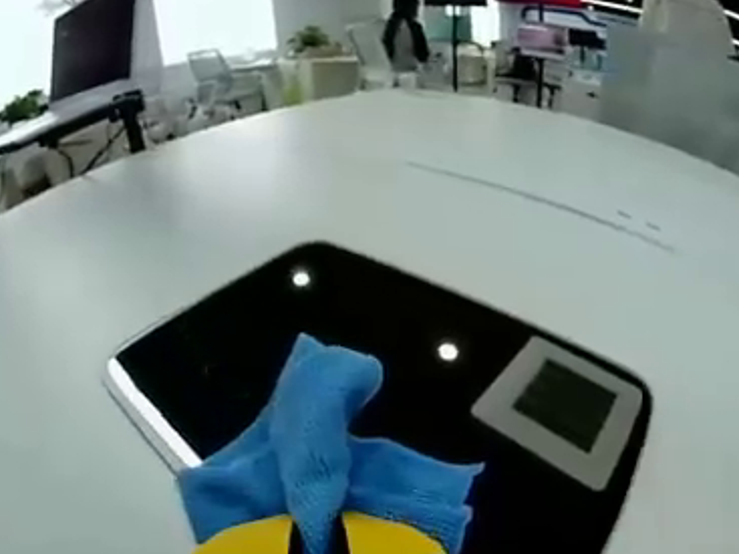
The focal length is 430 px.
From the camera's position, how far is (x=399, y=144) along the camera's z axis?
53.2 centimetres

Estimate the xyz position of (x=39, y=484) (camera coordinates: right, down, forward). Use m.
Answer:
(-0.138, 0.085, 0.123)

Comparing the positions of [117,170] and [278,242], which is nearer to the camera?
[278,242]

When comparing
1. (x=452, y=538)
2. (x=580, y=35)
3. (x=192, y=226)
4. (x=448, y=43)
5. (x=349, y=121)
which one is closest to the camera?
(x=452, y=538)

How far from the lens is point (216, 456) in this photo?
13.2 centimetres

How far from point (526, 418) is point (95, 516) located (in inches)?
6.85

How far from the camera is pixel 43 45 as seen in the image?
9.067 feet

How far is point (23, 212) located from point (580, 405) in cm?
65.7

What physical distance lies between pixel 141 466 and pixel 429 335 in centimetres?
14.2

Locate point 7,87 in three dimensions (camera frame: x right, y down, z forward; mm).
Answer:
(-3235, -1972, 2610)

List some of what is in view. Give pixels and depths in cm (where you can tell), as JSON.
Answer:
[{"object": "blue cleaning cloth", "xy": [323, 464], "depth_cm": 10.7}, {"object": "white table", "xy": [31, 359], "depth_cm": 19.1}, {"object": "dark mirror", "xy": [433, 337]}]

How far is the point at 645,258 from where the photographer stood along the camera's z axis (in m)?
0.286

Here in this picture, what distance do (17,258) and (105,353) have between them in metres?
0.243

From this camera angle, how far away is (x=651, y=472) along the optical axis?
134mm

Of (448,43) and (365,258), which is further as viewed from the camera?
(448,43)

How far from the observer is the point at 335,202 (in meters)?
0.362

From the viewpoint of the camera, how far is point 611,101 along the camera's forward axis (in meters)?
0.803

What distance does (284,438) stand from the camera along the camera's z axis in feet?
0.399
